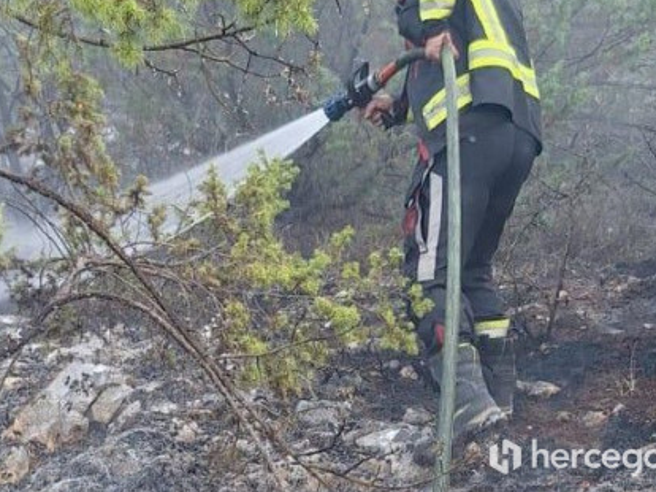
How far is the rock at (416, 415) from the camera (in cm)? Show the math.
Edge pixels: (403, 413), (434, 418)
Physical span ~ 13.7 cm
Span in pixels = sqrt((434 - 403)**2 + (418 - 413)**2) = 31 px
Focal length ~ 1030 px
Depth = focal length * physical span / span in pixels = 1030 * 13.7 / 31 = 455.2 cm
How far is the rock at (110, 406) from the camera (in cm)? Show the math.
Edge pixels: (125, 384), (93, 421)
Physical span ~ 22.2 cm
Span in pixels = sqrt((125 - 93)**2 + (421 - 384)**2) = 49 px
Depth = focal length * physical span / span in pixels = 1030 * 22.2 / 49 = 466.7 cm
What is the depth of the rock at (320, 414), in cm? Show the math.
Edge pixels: (295, 411), (349, 416)
Physical span ~ 24.1 cm
Span in pixels = sqrt((349 - 295)**2 + (416 - 411)**2) = 54 px
Depth = focal length * physical span / span in pixels = 1030 * 24.1 / 54 = 459.7 cm
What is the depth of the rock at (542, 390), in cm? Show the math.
Edge pixels: (517, 387), (561, 391)
Physical span ~ 19.2 cm
Span in pixels = sqrt((561 - 517)**2 + (391 - 387)**2) = 44 px
Depth = focal length * physical span / span in pixels = 1030 * 19.2 / 44 = 449.5 cm
